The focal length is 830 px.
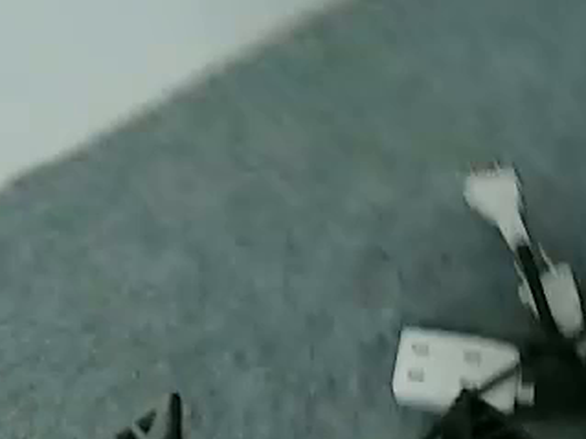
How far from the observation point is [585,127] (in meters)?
0.35

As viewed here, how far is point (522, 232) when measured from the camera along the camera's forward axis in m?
0.34

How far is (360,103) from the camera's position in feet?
1.23

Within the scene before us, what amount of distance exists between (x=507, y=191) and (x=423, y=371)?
8.1 centimetres

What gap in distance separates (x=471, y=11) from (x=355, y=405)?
0.18 m

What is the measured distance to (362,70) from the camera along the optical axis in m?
0.38

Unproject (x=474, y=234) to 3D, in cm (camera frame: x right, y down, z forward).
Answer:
(7.4, 0.6, 34.6)

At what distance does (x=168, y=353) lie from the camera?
35.7cm

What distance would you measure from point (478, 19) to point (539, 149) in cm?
6.7

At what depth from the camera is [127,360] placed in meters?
0.36

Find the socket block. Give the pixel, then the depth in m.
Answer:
(449, 364), 0.323 m

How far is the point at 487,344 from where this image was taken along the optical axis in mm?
325

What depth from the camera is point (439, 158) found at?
0.36 metres

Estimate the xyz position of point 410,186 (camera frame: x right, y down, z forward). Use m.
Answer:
(0.050, -0.014, 0.356)

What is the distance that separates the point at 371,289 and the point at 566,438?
0.305 feet
